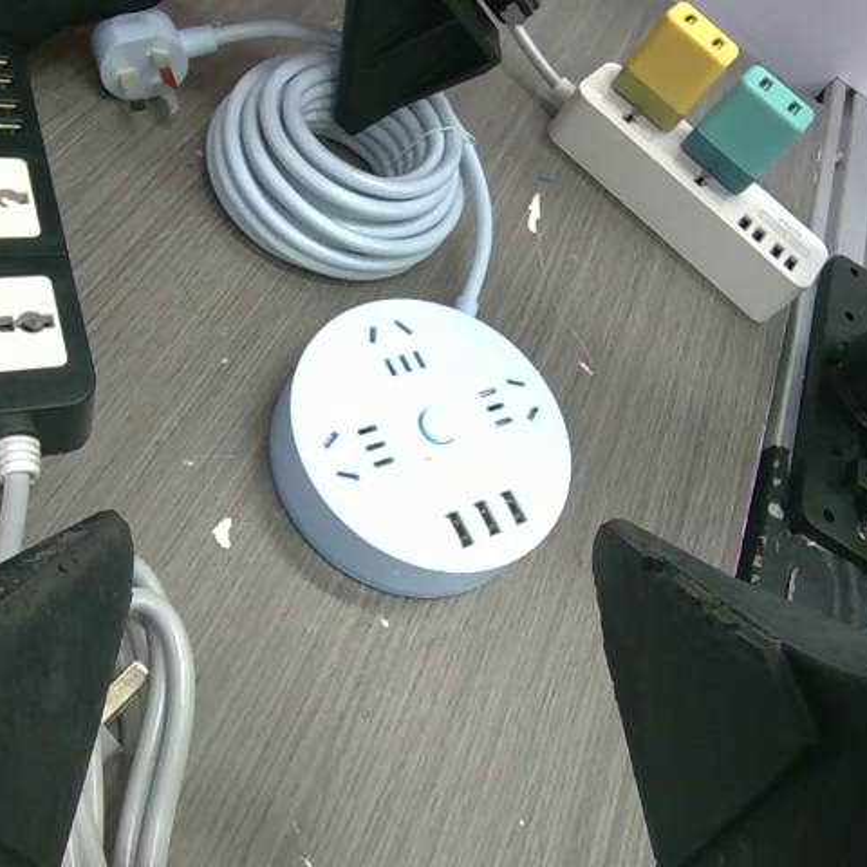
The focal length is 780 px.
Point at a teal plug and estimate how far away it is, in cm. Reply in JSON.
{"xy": [748, 130], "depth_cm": 38.0}
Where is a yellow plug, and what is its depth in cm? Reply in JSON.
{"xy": [685, 55], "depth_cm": 37.8}
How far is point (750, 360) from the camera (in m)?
0.399
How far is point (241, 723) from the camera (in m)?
0.238
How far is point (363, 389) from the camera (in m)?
0.273
